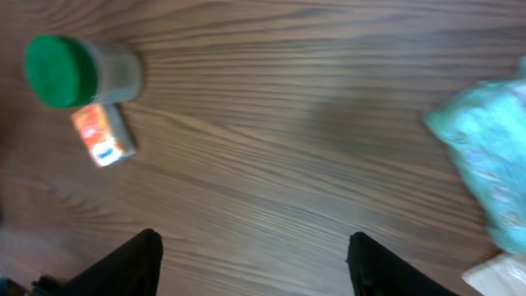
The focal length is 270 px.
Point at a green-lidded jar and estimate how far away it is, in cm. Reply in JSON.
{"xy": [83, 72], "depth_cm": 23.8}
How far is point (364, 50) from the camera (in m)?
0.222
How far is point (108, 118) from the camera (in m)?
0.313
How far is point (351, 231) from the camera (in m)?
0.266
